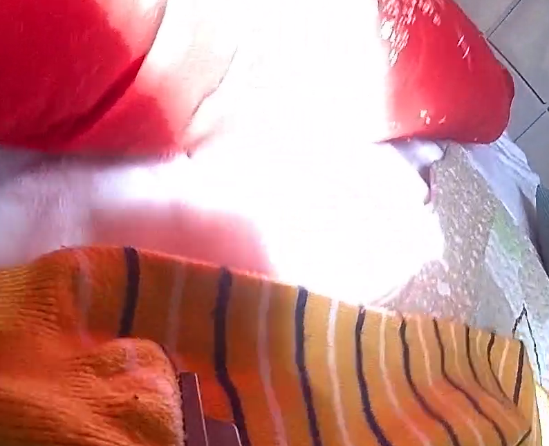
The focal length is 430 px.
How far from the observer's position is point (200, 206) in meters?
0.21

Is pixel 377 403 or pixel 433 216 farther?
pixel 433 216

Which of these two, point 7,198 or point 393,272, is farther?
point 393,272

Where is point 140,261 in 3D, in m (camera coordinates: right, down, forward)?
(-0.048, 0.013, 0.147)

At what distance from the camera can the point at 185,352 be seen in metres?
0.15

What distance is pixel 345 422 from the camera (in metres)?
0.17

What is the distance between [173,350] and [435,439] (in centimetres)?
13.8

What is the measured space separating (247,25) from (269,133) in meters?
0.08

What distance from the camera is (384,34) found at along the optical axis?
0.24 metres

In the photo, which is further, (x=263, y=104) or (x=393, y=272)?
(x=393, y=272)

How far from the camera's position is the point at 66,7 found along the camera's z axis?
0.324 feet

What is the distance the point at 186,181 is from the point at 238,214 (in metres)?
0.03

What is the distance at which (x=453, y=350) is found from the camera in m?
0.26

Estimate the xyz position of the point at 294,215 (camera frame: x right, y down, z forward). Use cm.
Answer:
(1.2, -0.5, 25.1)

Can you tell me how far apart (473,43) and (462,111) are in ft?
0.24

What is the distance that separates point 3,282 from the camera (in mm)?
117

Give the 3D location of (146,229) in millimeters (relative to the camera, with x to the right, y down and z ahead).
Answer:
(-56, 2, 180)

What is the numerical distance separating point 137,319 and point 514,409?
250 mm

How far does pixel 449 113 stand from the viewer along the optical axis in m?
0.38

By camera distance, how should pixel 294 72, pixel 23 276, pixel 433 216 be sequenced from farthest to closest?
pixel 433 216, pixel 294 72, pixel 23 276

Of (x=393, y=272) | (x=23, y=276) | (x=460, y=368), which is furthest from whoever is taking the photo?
(x=393, y=272)

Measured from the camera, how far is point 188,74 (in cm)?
15.5

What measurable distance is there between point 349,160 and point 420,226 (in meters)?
0.08
